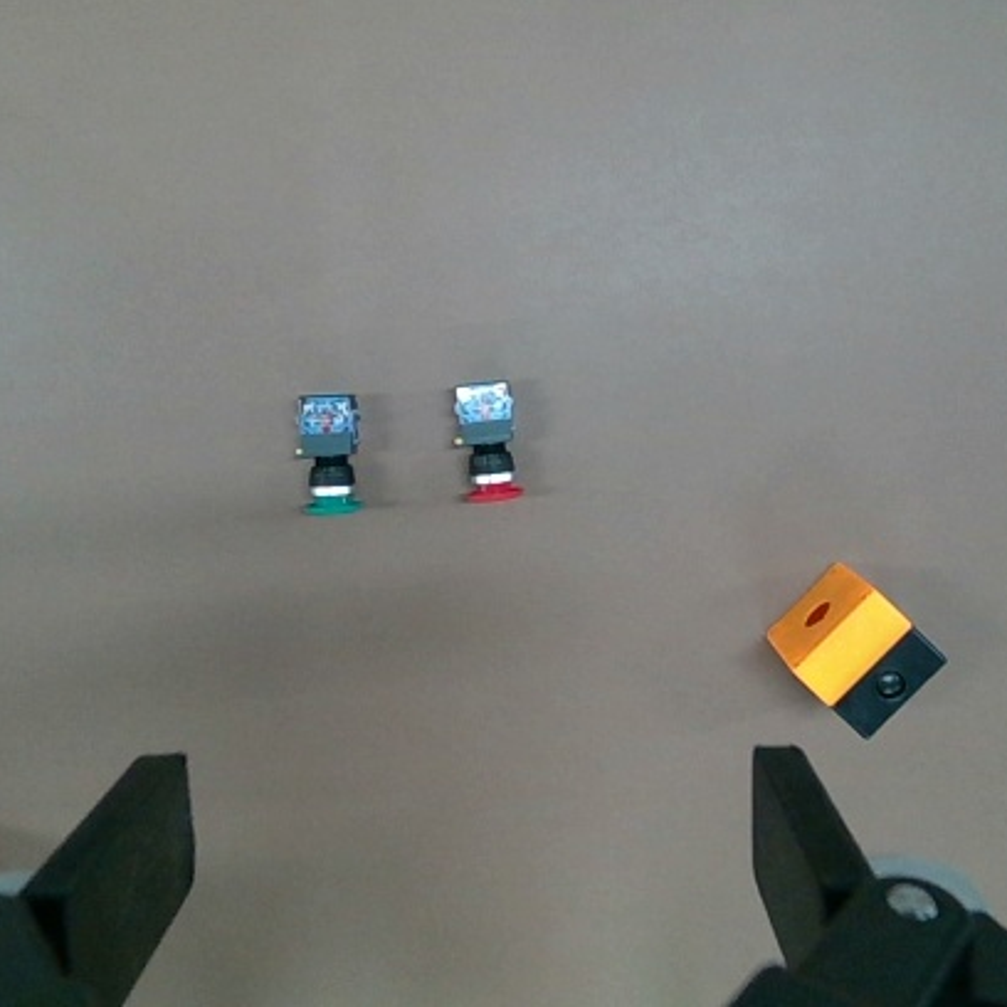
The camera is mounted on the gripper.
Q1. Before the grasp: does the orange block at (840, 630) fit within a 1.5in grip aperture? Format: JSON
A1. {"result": false}

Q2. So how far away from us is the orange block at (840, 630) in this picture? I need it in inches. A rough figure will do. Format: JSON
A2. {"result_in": 23}

